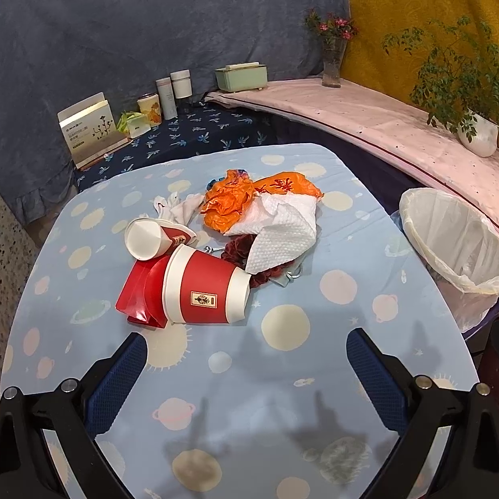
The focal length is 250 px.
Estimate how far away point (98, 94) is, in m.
0.668
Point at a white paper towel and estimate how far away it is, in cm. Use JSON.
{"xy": [283, 221], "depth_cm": 24.1}
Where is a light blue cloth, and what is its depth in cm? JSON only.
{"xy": [265, 392], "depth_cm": 21.2}
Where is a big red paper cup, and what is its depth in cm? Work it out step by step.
Position in the image: (205, 289)
Opposite edges: (164, 282), (249, 290)
Apparent size = sqrt((249 - 164)**2 + (290 - 282)**2) = 85 px
Actual size ~ 8.9 cm
Distance from the camera = focal length * actual size / apparent size = 250 * 8.9 / 85 = 26.2 cm
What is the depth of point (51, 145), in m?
0.634
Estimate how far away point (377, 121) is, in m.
0.573
